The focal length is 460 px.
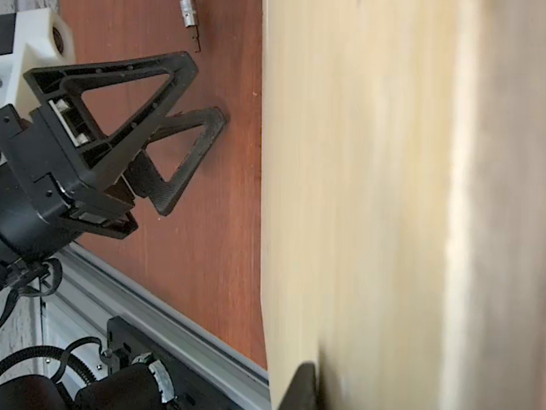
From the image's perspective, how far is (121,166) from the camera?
0.912ft

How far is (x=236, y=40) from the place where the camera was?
0.329 metres

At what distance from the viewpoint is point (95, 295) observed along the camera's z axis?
0.575m

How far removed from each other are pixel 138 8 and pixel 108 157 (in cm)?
20.5

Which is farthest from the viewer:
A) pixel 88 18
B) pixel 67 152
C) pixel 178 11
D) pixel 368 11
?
pixel 88 18

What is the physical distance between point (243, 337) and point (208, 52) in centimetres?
20.8

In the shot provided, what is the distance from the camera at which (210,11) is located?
0.346 metres

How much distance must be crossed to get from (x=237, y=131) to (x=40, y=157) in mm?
123

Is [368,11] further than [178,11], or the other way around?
[178,11]

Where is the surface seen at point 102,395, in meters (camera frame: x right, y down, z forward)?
(-0.130, 0.140, 0.445)

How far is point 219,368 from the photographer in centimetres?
42.3

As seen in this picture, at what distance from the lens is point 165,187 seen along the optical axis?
0.371m

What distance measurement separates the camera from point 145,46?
1.385ft

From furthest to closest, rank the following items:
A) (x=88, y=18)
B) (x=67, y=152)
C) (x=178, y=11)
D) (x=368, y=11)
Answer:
(x=88, y=18)
(x=178, y=11)
(x=67, y=152)
(x=368, y=11)

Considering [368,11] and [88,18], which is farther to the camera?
[88,18]

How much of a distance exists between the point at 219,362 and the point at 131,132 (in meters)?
0.218

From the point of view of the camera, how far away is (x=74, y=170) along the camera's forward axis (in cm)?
26.6

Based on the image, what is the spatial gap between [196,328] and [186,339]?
0.017m

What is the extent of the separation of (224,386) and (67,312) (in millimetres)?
292

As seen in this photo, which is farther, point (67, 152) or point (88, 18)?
point (88, 18)

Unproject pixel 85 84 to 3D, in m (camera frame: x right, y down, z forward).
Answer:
(-0.105, -0.067, 0.291)

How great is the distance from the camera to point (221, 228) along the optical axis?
388 millimetres

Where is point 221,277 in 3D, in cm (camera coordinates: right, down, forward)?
(-3.7, 5.2, 40.4)
